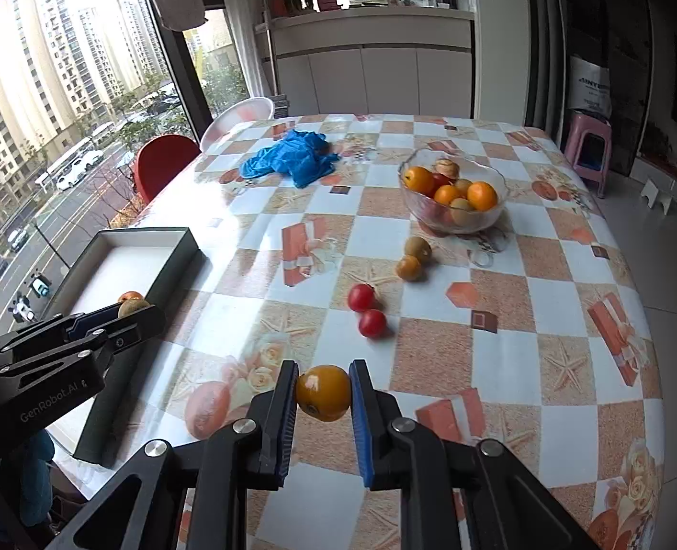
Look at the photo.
pixel column 370, row 83 depth value = 1346 mm
depth of pixel column 463, row 210 = 258 mm
pixel column 301, row 226 distance from viewpoint = 340 mm
